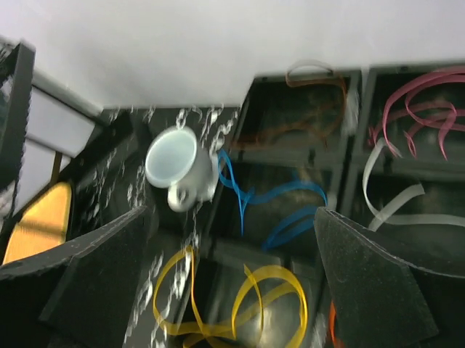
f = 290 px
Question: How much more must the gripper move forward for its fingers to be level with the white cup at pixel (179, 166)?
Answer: approximately 18.3 cm

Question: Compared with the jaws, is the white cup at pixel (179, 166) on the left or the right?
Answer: left

